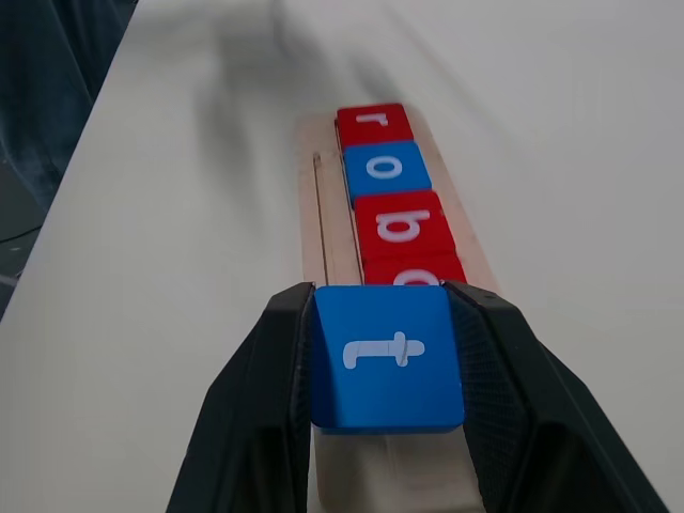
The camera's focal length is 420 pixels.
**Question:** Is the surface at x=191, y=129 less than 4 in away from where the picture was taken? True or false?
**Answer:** False.

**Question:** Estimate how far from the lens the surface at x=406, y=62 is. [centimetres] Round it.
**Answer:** 26 cm.

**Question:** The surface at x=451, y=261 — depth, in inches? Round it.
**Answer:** 5 in.

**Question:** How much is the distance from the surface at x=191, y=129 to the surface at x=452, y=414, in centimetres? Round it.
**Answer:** 20 cm.

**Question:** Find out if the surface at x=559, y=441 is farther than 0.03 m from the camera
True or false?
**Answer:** True.

